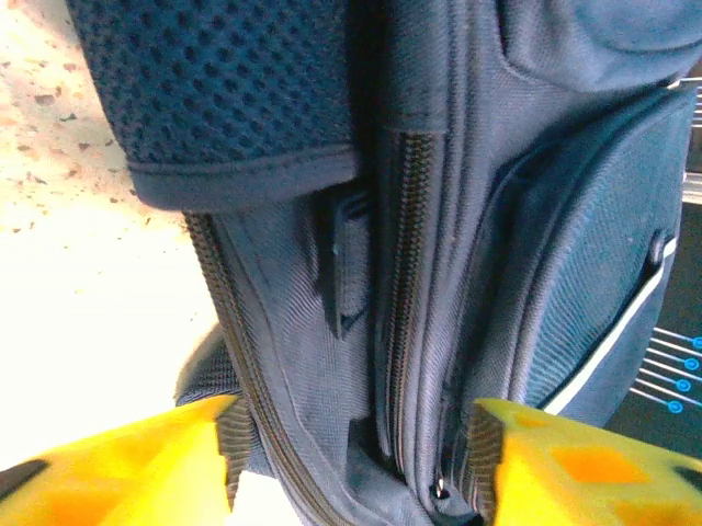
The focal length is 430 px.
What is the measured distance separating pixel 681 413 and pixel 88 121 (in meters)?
0.858

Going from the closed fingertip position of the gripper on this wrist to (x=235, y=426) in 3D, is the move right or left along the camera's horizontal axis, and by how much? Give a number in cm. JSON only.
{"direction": "left", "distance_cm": 2.7}

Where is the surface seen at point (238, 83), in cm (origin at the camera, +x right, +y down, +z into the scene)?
(-2.0, -3.1, 7.5)

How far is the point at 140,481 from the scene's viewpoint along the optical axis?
0.059 m

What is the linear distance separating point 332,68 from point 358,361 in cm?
7.7

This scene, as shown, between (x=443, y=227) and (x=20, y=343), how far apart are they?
11.1 cm

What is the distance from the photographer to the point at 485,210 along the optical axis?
117 millimetres

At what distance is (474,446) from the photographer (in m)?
0.093

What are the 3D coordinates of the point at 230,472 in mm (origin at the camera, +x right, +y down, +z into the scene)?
(-26, 46, 93)

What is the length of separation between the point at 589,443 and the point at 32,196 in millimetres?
128

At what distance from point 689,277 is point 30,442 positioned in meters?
0.881

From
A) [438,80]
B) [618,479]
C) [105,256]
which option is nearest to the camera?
[618,479]

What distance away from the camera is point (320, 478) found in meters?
0.121

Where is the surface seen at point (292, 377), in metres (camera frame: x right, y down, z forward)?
(-0.015, 0.029, 0.108)

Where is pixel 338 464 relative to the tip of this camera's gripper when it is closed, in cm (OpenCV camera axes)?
(-0.5, 2.5, 3.3)

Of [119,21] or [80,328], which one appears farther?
[80,328]

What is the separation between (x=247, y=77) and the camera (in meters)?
0.075

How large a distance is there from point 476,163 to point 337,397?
73mm

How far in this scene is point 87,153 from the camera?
107mm

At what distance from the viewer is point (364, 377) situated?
12.8 cm

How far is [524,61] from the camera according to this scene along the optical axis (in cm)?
10.4

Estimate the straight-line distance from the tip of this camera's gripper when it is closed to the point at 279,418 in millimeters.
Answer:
26

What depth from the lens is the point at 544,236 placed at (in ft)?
0.409

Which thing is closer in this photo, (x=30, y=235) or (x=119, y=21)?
(x=119, y=21)

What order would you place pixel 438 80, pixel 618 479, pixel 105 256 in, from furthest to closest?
pixel 105 256 > pixel 438 80 > pixel 618 479

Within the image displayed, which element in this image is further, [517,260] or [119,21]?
[517,260]

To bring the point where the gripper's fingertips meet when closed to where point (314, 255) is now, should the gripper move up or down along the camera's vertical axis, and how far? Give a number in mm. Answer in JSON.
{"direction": "up", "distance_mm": 36}
